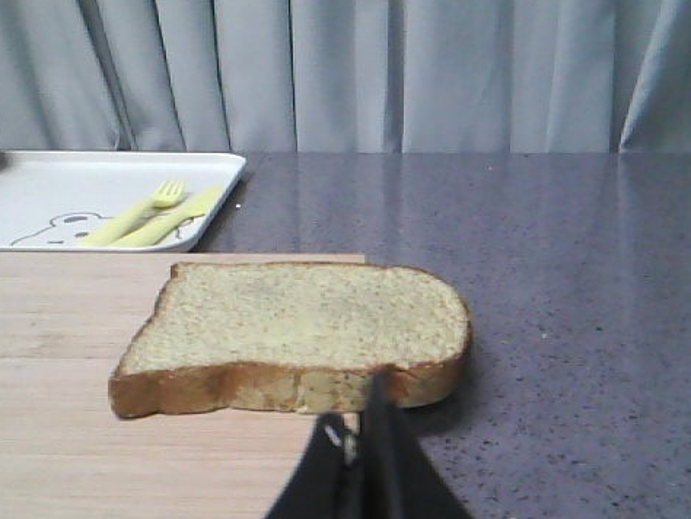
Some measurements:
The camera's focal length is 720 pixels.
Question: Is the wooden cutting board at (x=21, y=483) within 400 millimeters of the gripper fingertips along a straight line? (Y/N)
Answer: Y

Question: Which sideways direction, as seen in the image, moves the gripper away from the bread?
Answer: right

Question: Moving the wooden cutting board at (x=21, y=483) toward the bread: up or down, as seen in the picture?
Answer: up

